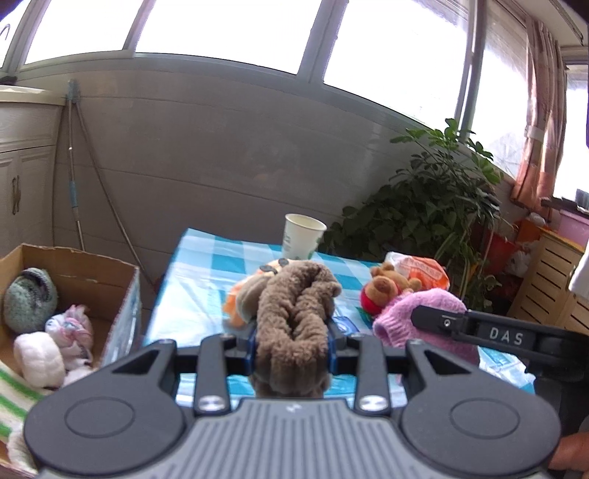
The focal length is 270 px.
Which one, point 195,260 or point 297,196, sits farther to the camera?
point 297,196

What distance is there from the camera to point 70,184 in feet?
2.52

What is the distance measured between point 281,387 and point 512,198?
143.6cm

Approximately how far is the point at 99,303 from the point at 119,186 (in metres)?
0.76

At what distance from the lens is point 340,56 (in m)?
0.84

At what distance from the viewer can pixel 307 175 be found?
3.160 feet

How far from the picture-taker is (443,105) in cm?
93.8

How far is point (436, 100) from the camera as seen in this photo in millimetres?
929

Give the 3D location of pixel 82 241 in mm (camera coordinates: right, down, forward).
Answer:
(-807, -65, 824)

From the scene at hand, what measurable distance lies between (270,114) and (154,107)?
430mm

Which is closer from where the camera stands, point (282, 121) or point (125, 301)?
point (125, 301)

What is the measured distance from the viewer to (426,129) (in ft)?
3.11

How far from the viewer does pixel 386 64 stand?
2.824ft

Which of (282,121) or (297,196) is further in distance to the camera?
(297,196)

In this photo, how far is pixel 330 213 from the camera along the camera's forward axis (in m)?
1.02

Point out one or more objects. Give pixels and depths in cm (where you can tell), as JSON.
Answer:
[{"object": "pink hat", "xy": [397, 319]}, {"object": "potted plant", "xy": [434, 217], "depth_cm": 83.4}, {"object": "brown fuzzy plush", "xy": [295, 317], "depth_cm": 12.8}, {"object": "blue checked table", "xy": [206, 265], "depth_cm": 39.0}, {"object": "cardboard box", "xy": [74, 273], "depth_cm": 29.3}]

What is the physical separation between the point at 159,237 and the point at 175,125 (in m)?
0.42

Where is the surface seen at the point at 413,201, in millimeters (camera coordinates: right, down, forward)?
(410, -193, 868)
